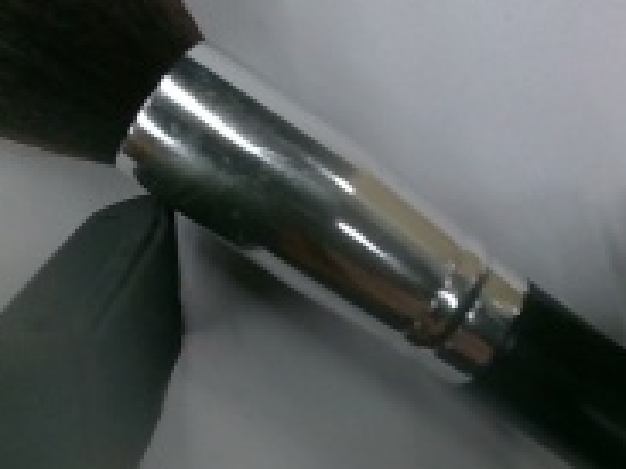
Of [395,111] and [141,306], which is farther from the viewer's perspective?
[395,111]

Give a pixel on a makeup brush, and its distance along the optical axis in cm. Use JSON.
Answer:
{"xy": [306, 207], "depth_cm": 8.9}

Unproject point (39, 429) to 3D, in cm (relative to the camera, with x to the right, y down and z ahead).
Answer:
(-2.2, 1.6, 6.2)

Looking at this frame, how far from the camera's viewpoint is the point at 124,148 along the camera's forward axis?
8.8 centimetres

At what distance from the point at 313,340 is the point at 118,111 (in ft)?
0.143

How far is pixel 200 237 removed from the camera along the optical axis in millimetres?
108

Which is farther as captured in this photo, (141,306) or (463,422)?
(463,422)

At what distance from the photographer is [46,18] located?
82 millimetres

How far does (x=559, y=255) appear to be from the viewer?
4.12 inches

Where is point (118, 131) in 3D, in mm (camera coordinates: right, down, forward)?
(-23, -12, 87)

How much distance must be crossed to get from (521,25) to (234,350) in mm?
62

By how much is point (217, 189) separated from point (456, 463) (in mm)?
55

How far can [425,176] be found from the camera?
10.4 centimetres

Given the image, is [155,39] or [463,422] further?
[463,422]

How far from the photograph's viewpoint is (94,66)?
0.276 feet

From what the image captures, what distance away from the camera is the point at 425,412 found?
11.0cm

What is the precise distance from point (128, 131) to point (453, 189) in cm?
4.5

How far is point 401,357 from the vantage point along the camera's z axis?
0.109 meters
